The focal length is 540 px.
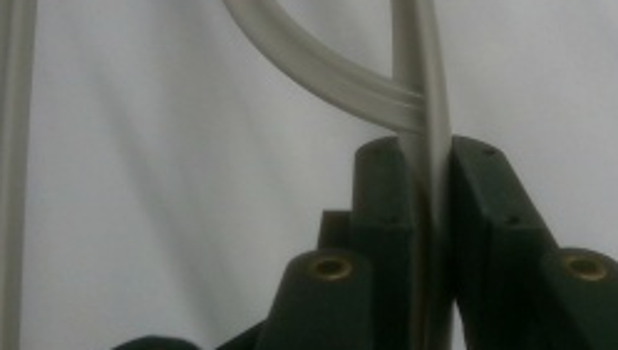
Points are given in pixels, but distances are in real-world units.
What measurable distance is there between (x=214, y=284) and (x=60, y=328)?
1.96 inches

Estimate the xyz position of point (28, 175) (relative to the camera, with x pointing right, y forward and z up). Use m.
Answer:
(-0.097, 0.202, 0.000)

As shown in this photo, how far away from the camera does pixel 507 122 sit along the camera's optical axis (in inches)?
9.50

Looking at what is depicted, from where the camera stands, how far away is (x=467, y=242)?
0.079 m

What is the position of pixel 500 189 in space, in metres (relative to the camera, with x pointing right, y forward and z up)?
(0.028, 0.077, -0.002)

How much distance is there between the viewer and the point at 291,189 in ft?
0.709

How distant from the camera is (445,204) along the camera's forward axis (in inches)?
3.35

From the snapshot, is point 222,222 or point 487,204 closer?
point 487,204

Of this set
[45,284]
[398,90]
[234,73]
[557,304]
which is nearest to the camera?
[557,304]

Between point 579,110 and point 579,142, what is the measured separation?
17 mm

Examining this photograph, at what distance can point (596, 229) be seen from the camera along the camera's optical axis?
233 mm

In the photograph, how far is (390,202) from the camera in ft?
0.250

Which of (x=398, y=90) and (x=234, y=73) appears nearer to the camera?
(x=398, y=90)

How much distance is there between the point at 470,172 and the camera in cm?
8.0

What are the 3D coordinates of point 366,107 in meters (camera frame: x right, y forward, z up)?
(0.009, 0.086, 0.011)

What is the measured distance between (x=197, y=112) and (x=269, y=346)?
6.77 inches

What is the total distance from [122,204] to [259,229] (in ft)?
0.162

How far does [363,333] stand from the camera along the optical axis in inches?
2.26

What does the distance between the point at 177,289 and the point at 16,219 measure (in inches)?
2.31

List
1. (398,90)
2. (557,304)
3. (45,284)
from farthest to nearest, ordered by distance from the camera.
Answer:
(45,284)
(398,90)
(557,304)

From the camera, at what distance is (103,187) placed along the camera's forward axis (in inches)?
8.07

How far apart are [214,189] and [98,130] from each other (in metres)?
0.048

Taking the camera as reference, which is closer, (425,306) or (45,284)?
(425,306)
